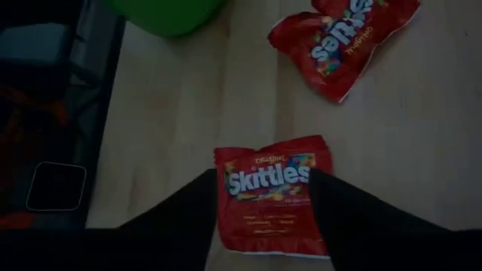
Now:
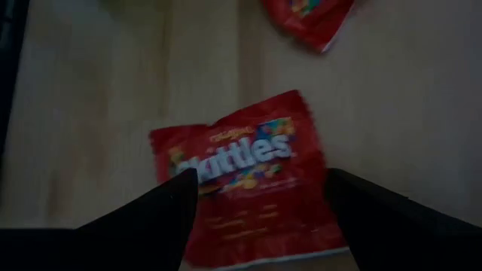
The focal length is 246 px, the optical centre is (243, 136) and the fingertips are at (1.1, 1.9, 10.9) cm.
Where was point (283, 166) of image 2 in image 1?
[304, 189]
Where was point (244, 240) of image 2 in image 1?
[268, 236]
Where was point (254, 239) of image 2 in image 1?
[275, 236]
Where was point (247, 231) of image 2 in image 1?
[270, 230]
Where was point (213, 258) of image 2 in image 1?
[245, 245]
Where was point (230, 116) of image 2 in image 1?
[271, 146]
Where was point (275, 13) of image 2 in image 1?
[304, 71]
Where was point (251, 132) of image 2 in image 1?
[285, 160]
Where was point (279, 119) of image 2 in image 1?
[306, 154]
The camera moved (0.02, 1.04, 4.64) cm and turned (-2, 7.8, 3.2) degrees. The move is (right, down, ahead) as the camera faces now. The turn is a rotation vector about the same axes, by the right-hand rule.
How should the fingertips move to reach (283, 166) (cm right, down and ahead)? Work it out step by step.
In image 1: (304, 189)
Lens distortion: small, but the point shifts too little to triangulate reliably
Estimated depth ≈ 10.7 cm
Right of the camera = (x - centre x) × depth / focal length = (283 - 243) × 10.7 / 246 = 1.7 cm
Down from the camera = (y - centre y) × depth / focal length = (166 - 136) × 10.7 / 246 = 1.3 cm
From the fingertips = (right, down, depth) - fingertips = (1.7, 1.3, 10.7) - (1.1, 1.9, 10.9) = (0.6, -0.6, -0.2) cm
Between the fingers? yes
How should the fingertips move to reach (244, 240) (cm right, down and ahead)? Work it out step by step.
In image 1: (268, 236)
Lens distortion: small
With the camera's turn undone = (268, 236) rotated by (2, -7.8, -3.2) degrees = (240, 225)
Disparity in y = 225 - 240 = -15 px
Pixels from centre = 225 - 136 = 89 px
Depth = (focal length × move down - pixels from centre × move ahead) / disparity = (246 × 1.04 - 89 × 4.64) / (-15) = (255.84 - 412.96) / (-15) = -157.12 / (-15) = 10.5 cm
Right of the camera = (x - centre x) × depth / focal length = (244 - 243) × 10.5 / 246 = 0.0 cm
Down from the camera = (y - centre y) × depth / focal length = (240 - 136) × 10.5 / 246 = 4.4 cm
From the fingertips = (right, down, depth) - fingertips = (0.0, 4.4, 10.5) - (1.1, 1.9, 10.9) = (-1.1, 2.5, -0.4) cm
Between the fingers? no
